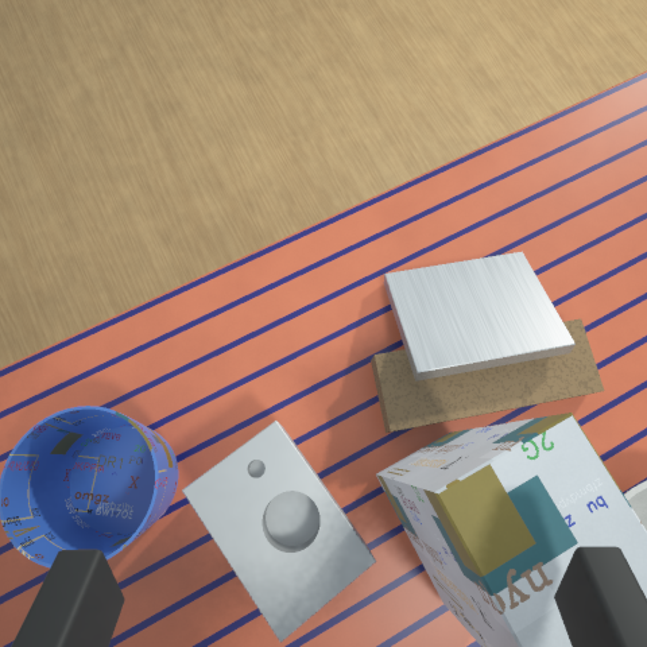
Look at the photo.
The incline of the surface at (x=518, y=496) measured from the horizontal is 0°.
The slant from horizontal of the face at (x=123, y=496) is 0°.
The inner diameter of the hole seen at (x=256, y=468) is 0.8cm.
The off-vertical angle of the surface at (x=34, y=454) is 5°.
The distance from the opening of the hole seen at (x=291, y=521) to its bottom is 1.7cm.
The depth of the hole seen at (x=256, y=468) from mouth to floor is 0.8cm.
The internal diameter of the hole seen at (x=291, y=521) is 2.5cm.
